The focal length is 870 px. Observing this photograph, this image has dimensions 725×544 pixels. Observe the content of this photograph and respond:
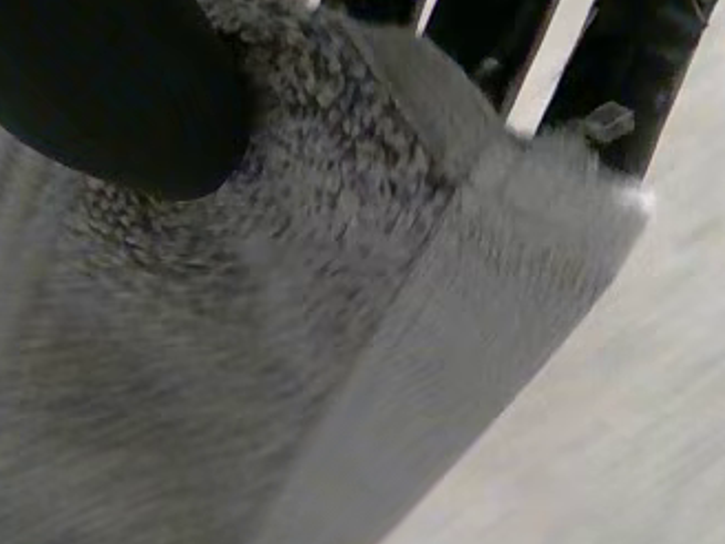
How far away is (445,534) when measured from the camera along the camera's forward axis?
0.561 meters

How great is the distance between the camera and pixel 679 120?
1.946 ft

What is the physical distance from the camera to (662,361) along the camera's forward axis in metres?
0.571

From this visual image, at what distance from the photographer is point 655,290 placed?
0.578m

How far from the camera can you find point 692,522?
55.6cm

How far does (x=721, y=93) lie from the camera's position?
0.595 meters

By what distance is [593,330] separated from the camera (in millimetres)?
575

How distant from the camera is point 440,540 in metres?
0.560

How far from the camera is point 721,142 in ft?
1.936
